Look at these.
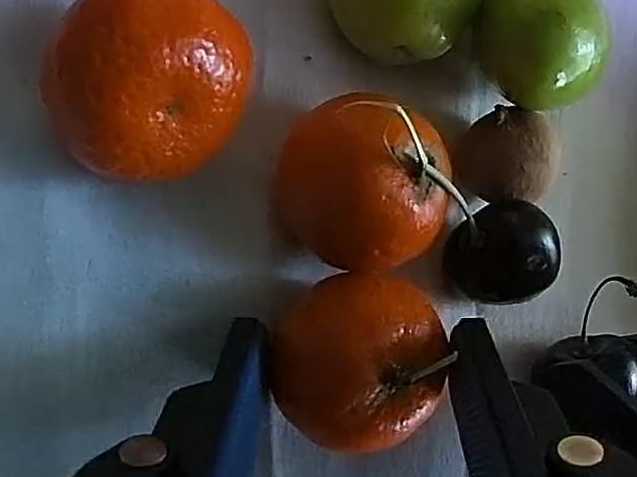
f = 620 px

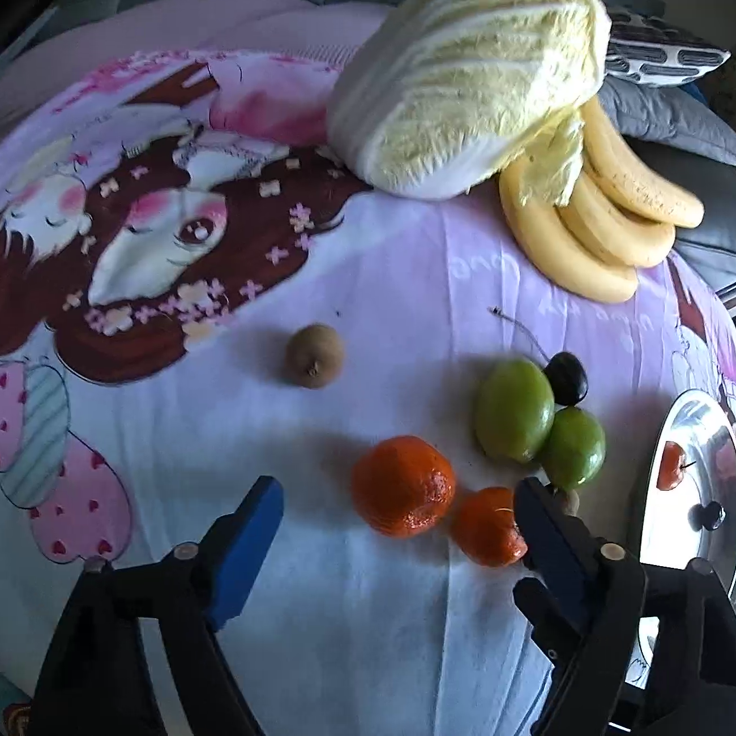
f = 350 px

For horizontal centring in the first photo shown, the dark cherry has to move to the left.
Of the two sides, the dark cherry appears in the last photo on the right.
